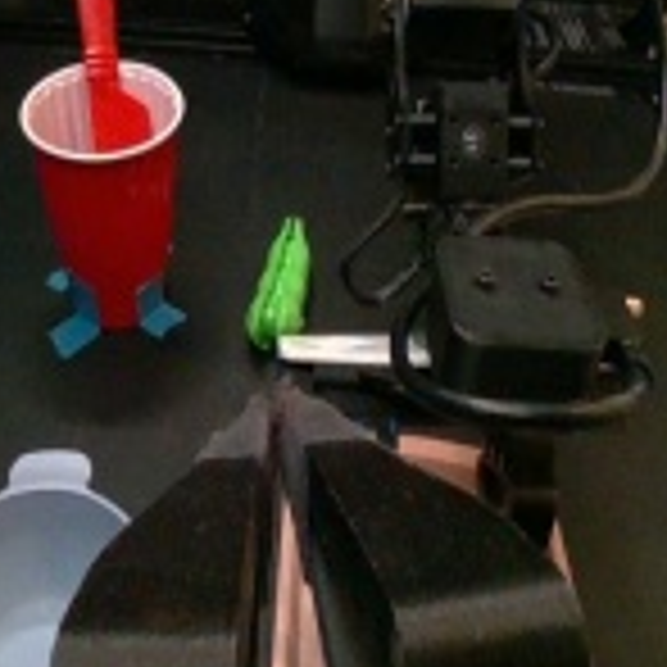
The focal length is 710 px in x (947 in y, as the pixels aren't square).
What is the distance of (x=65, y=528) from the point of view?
0.337 metres

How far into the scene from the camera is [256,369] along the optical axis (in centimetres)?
47.8

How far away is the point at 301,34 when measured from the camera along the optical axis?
0.723 meters

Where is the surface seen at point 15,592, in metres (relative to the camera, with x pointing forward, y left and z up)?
(0.340, 0.157, -0.096)

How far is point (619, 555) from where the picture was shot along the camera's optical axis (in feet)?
1.390

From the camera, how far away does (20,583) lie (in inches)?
13.38

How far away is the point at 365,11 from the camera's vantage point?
0.652 m

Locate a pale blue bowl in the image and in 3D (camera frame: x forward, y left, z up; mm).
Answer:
(2, 637), at (336, 162, -112)

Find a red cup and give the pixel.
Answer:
[124, 174]

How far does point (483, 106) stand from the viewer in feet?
1.094

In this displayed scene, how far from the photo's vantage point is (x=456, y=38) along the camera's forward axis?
336 mm

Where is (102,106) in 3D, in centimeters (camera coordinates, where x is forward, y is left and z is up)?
(45.5, 15.2, 11.2)

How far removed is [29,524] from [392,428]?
0.670 ft

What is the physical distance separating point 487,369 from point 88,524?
0.642ft
